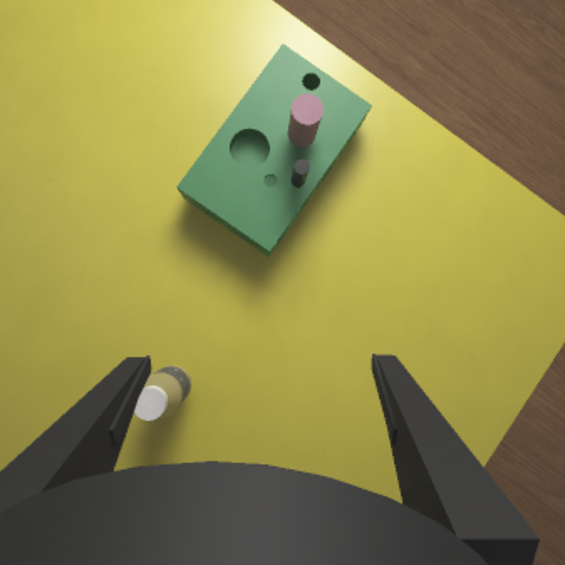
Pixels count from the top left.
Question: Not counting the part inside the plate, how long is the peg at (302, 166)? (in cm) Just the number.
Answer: 5.2

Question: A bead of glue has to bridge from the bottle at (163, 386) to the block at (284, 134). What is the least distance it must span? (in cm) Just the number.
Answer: 16.7

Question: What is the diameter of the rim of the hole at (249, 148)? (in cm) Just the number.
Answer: 4.5

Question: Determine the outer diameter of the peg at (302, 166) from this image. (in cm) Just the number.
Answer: 1.6

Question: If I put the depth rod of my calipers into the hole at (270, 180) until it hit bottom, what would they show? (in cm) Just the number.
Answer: 0.5

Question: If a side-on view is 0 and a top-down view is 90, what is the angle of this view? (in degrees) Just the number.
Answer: 86

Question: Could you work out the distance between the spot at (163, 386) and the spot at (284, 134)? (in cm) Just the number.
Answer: 30.2

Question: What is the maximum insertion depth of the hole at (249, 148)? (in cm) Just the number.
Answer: 1.9

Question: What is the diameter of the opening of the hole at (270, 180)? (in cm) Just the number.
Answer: 1.5

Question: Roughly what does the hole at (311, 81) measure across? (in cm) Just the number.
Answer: 2.1

